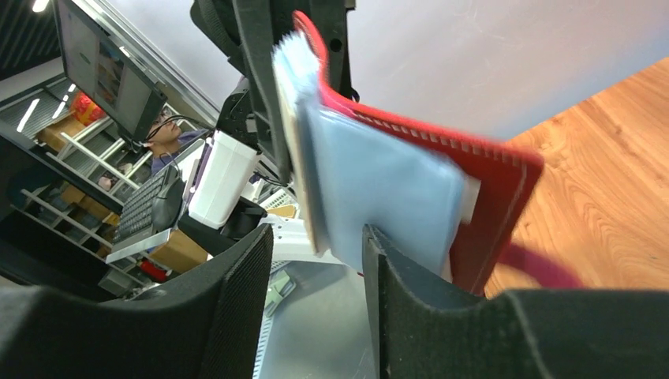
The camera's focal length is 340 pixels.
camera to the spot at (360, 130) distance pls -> 13.0 cm
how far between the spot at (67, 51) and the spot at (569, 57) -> 90.8 cm
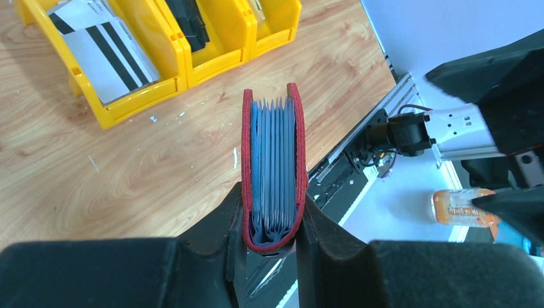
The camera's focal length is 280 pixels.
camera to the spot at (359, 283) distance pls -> 3.1 cm
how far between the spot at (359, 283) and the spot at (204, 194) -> 40.5 cm
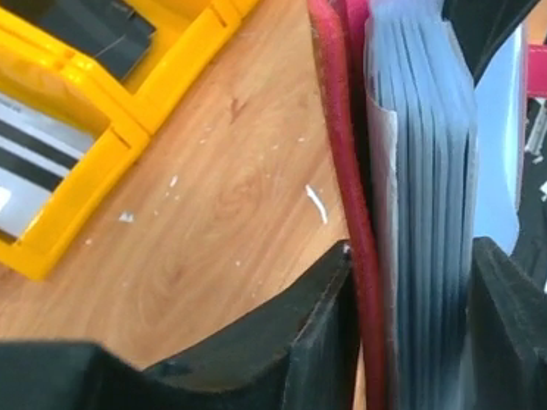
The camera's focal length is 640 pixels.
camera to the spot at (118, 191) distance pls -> 49.0 cm
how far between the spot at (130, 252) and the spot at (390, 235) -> 38.6 cm
